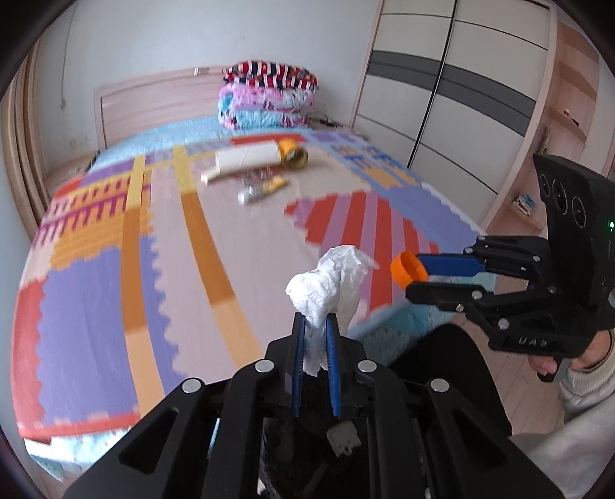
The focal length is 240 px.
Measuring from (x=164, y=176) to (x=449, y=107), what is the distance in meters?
1.951

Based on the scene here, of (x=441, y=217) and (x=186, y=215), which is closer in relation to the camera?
(x=186, y=215)

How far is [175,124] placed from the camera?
137.7cm

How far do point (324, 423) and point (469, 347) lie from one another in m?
0.323

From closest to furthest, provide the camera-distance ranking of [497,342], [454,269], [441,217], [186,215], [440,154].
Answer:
[497,342] → [454,269] → [186,215] → [441,217] → [440,154]

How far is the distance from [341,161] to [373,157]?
11.0 centimetres

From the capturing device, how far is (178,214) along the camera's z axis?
0.862ft

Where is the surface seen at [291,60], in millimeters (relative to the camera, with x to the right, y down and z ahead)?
(-197, -1727, 1456)

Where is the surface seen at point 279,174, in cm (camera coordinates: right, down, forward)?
(-5.8, -14.7, 37.0)

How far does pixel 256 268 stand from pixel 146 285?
116mm

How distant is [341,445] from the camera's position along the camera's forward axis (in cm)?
32.6

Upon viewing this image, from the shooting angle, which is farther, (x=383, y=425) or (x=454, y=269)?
(x=454, y=269)

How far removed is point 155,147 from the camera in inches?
41.58

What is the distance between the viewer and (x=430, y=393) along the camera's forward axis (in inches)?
2.40

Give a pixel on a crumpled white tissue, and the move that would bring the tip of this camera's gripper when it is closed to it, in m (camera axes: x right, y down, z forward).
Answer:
[331,284], offset (0.009, -0.024, -0.017)

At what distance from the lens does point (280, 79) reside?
122.9cm

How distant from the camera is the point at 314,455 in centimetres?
30.4

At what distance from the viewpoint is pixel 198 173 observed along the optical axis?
335 millimetres
